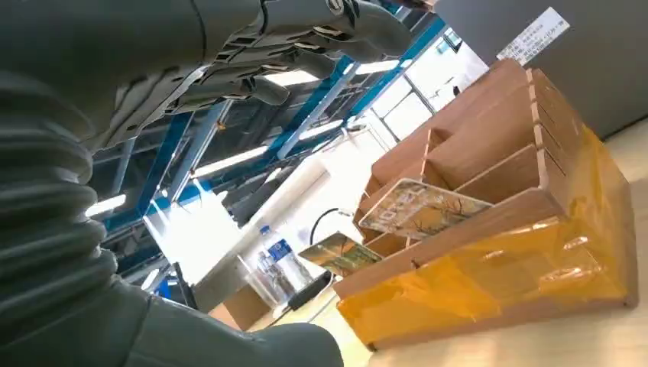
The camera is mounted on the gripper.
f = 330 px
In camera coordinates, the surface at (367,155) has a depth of 74.9 centimetres.
